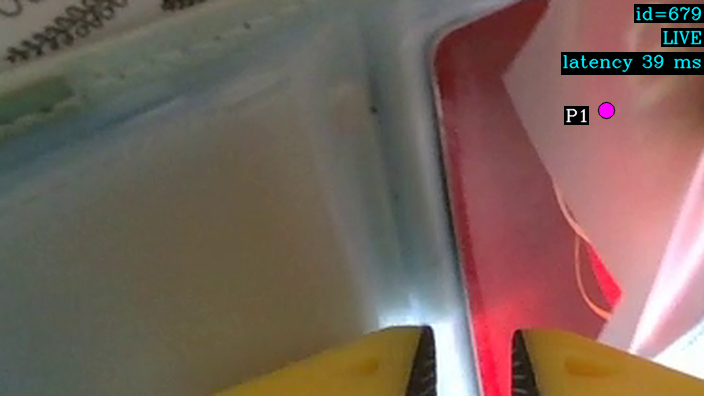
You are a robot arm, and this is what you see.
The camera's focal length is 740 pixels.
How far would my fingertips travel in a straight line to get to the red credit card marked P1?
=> 3.7 cm
